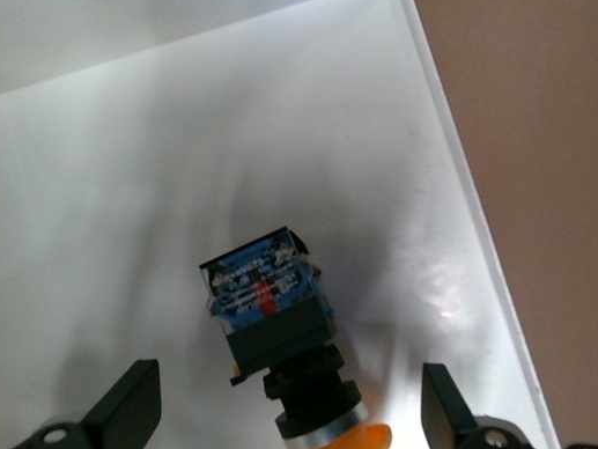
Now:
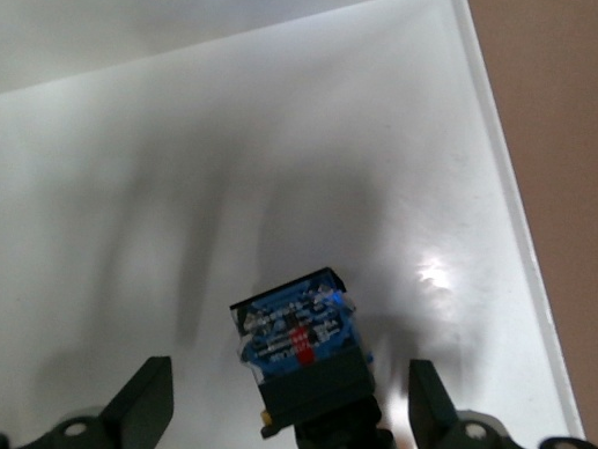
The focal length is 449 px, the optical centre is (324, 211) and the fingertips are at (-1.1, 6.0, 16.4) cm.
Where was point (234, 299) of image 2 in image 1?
[204, 260]
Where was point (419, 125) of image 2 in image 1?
[373, 103]
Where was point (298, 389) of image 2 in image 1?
[262, 337]
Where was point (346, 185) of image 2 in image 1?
[310, 162]
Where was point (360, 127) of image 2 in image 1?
[321, 108]
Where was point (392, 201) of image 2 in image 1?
[352, 175]
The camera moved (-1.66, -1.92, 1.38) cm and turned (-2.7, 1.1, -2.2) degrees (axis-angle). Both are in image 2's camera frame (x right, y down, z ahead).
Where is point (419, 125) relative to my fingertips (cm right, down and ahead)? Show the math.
Same point in image 1: (373, 103)
Lens distortion: small
With the camera's turn undone = (373, 103) rotated by (2.7, -1.1, 2.2) degrees = (369, 82)
Shift in x = 369 - 419 = -50 px
Pixels from centre = 369 - 324 = 45 px
Depth = (focal length * move right - pixels from centre * move ahead) / shift = (449 * (-1.66) - 45 * 1.38) / (-50) = (-745.34 - 62.1) / (-50) = -807.44 / (-50) = 16.1 cm
Right of the camera = (x - centre x) * depth / focal length = (419 - 324) * 16.1 / 449 = 3.4 cm
Down from the camera = (y - centre y) * depth / focal length = (125 - 211) * 16.1 / 449 = -3.1 cm
Offset = (right, down, depth) - fingertips = (3.4, -3.1, 16.1) - (-1.1, 6.0, 16.4) = (4.5, -9.1, -0.3) cm
Is that point where the fingertips would close? no
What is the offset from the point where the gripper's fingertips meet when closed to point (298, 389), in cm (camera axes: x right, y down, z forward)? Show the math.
Same point in image 1: (262, 337)
Lens distortion: small
With the camera's turn undone = (262, 337) rotated by (2.7, -1.1, 2.2) degrees = (250, 312)
Shift in y = 312 - 389 = -77 px
Pixels from centre = 312 - 211 = 101 px
Depth = (focal length * move down - pixels from centre * move ahead) / shift = (449 * (-1.92) - 101 * 1.38) / (-77) = (-862.08 - 139.38) / (-77) = -1001.46 / (-77) = 13.0 cm
Right of the camera = (x - centre x) * depth / focal length = (298 - 324) * 13.0 / 449 = -0.8 cm
Down from the camera = (y - centre y) * depth / focal length = (389 - 211) * 13.0 / 449 = 5.2 cm
Offset = (right, down, depth) - fingertips = (-0.8, 5.2, 13.0) - (-1.1, 6.0, 16.4) = (0.3, -0.8, -3.4) cm
Is that point where the fingertips would close? maybe
